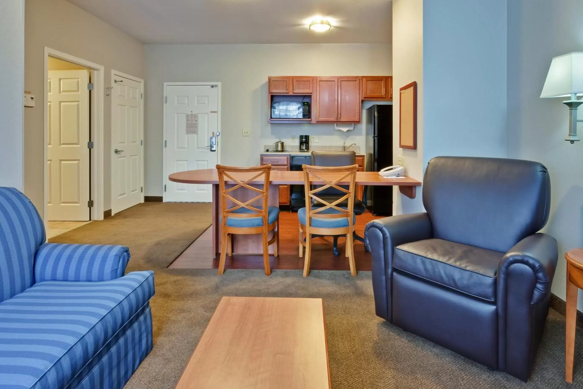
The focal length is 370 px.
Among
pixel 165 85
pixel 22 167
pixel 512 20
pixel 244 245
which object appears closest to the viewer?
pixel 22 167

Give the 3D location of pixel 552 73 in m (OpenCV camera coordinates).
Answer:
(1.39, -0.64, 1.97)

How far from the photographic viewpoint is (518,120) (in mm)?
2805

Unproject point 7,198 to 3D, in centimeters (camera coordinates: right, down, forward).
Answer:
(-132, 2, 176)

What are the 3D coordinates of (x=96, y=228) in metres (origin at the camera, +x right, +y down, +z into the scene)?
(-2.36, 0.42, 4.57)

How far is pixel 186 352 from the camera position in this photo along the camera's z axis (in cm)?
185

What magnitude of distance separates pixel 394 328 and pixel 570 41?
1971 millimetres

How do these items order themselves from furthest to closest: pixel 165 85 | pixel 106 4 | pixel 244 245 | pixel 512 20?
pixel 165 85 → pixel 106 4 → pixel 244 245 → pixel 512 20

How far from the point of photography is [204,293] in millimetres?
2610

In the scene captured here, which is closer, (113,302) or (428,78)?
(113,302)

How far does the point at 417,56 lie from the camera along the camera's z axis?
322 centimetres

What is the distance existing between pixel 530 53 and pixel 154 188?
575 centimetres

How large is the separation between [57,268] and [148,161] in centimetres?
508

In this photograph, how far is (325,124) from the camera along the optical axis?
6.32 metres

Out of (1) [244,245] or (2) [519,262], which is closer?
(2) [519,262]

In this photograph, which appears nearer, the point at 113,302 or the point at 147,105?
the point at 113,302

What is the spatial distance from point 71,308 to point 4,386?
421 millimetres

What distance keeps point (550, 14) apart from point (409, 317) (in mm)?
2110

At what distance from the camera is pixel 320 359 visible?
121 cm

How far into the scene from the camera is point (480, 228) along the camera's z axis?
85.4 inches

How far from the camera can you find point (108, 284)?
1658 mm

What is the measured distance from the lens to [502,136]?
3014 millimetres

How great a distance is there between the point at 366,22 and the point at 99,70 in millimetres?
3639
